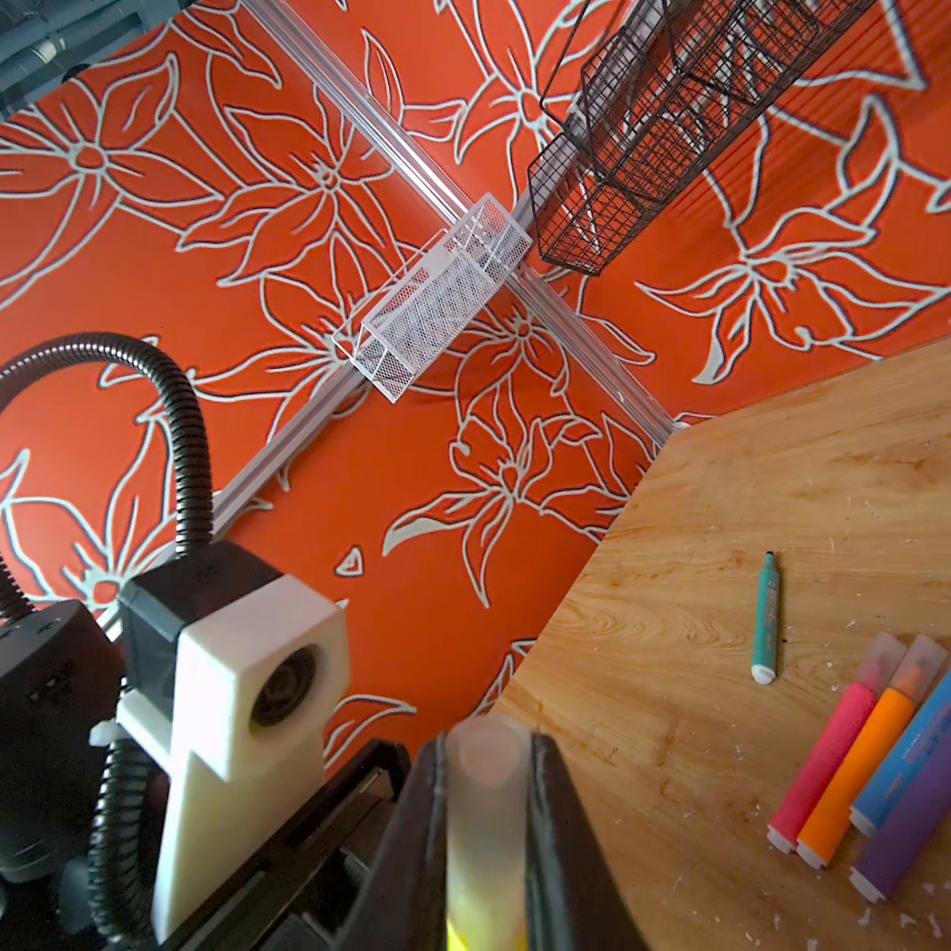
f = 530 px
If each object's y is its pixel distance from the top edge of the image, which is nearer zero, the purple marker at (884,863) or the green marker at (762,668)? Answer: The green marker.
If they were matching objects, which would take up fewer pixels in this wrist-camera shot, the purple marker at (884,863) or the green marker at (762,668)? Answer: The green marker.
